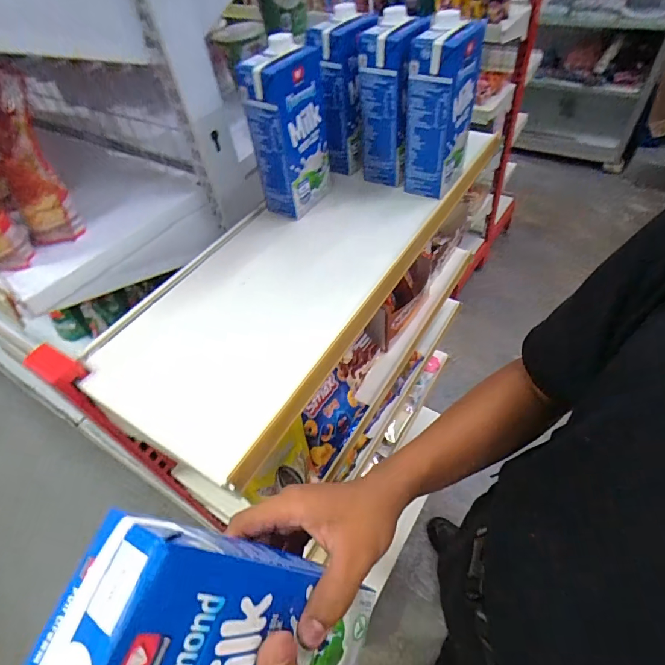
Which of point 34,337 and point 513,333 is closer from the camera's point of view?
point 34,337

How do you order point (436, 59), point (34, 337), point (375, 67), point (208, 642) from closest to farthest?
1. point (208, 642)
2. point (436, 59)
3. point (375, 67)
4. point (34, 337)

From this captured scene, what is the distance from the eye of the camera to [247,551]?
0.229 metres

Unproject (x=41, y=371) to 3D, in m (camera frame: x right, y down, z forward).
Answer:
(-0.304, 0.040, 0.432)

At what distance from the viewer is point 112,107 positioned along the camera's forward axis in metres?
0.646

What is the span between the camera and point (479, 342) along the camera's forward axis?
1.960 metres

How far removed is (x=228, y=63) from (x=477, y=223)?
4.867 ft

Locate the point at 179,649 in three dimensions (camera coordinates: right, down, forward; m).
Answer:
(-0.070, 0.144, 0.187)

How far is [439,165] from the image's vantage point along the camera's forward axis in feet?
1.848

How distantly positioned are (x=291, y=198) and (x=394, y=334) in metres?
0.302

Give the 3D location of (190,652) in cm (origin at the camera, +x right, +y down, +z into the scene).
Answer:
(-6.6, 14.8, 19.0)

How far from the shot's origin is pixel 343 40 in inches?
20.97

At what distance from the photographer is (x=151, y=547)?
18.3 cm

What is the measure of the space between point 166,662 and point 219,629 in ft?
0.086

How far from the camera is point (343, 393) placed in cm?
62.1

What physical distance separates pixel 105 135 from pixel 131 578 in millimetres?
770

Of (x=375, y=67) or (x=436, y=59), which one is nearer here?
(x=436, y=59)

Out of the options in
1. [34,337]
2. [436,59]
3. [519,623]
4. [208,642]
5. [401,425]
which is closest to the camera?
[208,642]

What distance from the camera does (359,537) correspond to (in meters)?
0.276

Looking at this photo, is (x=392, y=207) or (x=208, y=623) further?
(x=392, y=207)

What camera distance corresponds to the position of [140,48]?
45.9cm

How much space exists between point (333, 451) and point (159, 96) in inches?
22.44

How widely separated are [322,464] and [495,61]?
63.99 inches
